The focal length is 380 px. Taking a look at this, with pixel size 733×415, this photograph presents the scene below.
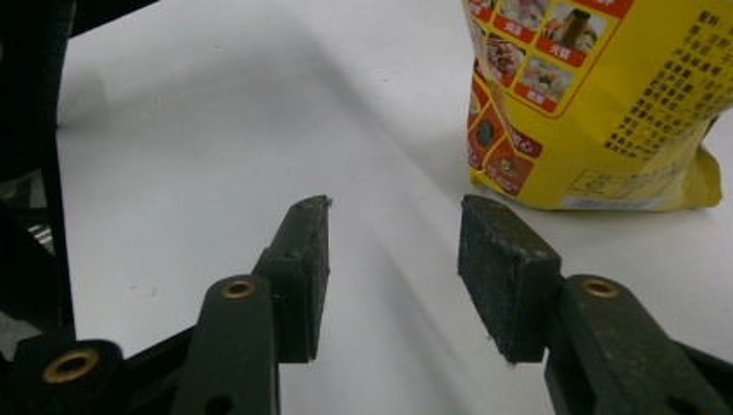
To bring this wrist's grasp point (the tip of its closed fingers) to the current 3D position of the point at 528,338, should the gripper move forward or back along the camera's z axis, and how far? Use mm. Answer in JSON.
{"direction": "back", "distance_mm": 40}

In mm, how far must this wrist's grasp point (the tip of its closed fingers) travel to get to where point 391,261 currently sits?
51

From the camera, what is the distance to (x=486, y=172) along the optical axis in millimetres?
155

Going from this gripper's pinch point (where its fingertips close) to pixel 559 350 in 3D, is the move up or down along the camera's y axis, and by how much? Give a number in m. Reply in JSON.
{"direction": "down", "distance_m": 0.019}

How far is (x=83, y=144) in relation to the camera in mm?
237

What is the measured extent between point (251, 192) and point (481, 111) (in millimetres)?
118

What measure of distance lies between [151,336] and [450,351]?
12.4cm

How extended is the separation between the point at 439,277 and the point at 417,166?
59 millimetres

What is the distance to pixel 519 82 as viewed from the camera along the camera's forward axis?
0.385 feet

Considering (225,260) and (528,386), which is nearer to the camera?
(528,386)

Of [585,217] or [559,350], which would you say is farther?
[585,217]

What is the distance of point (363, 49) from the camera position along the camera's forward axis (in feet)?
0.803

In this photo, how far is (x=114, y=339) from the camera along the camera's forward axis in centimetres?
16.1

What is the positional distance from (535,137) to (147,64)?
27.5cm

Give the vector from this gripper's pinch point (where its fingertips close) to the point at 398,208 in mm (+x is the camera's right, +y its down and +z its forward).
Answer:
(6, -6, 62)

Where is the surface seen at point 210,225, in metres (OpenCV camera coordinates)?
(-0.077, 0.009, 0.186)

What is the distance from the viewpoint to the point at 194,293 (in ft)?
0.549

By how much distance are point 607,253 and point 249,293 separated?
0.142 meters

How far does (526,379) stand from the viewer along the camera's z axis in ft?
0.422

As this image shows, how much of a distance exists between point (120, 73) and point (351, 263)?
240 millimetres

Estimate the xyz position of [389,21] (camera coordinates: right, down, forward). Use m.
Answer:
(0.016, -0.127, 0.257)

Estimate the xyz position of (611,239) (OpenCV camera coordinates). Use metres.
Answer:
(0.099, 0.013, 0.151)

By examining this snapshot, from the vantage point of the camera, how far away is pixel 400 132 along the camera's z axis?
20.0 centimetres

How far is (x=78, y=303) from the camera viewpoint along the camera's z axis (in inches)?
6.86

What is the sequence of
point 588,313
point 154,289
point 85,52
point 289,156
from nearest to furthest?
point 588,313 → point 154,289 → point 289,156 → point 85,52

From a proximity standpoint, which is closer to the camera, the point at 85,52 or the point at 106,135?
the point at 106,135

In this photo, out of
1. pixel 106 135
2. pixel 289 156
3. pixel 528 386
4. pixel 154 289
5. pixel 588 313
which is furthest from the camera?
pixel 106 135
